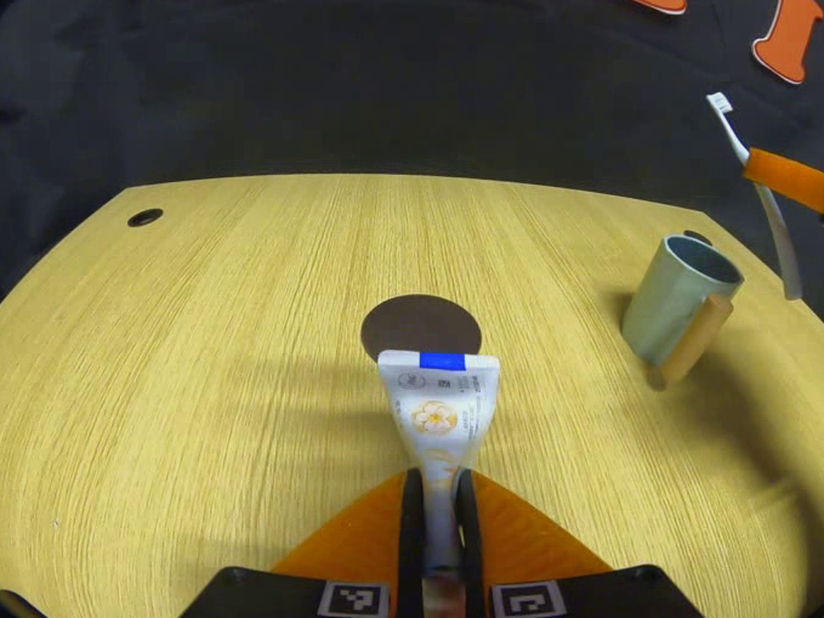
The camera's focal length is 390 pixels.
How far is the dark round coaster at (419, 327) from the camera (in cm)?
29.8
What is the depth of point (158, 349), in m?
0.24
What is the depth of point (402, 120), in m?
0.48
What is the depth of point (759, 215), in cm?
60.4
